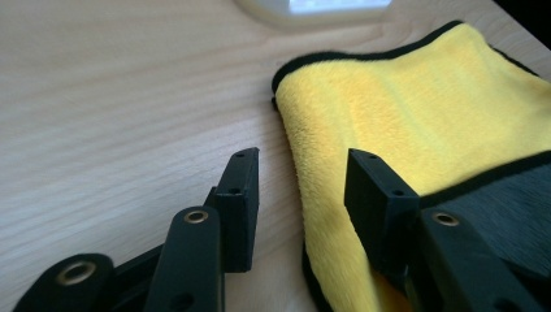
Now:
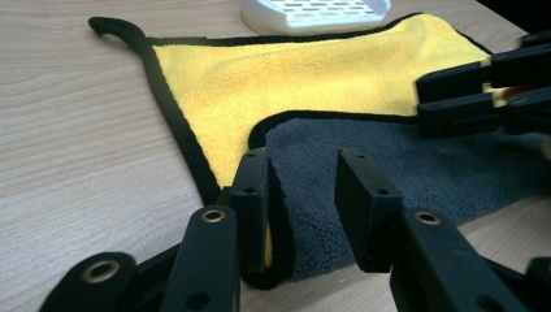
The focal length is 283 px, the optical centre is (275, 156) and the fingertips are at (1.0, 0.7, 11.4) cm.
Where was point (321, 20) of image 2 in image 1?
[324, 4]
